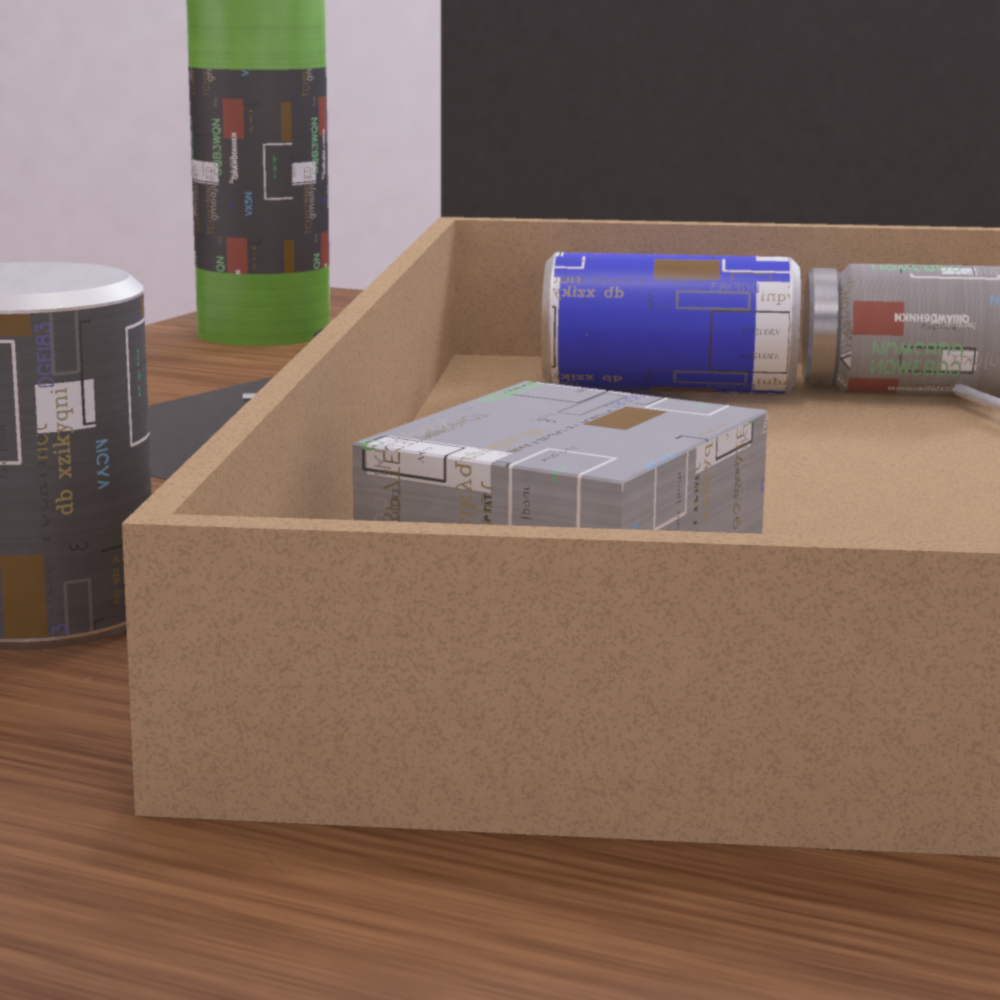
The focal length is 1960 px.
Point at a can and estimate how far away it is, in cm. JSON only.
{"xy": [671, 322], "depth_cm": 92.6}
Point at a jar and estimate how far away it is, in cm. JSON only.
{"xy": [902, 329], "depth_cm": 92.3}
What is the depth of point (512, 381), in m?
0.98
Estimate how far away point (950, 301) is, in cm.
92.3
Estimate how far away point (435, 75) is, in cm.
393.5
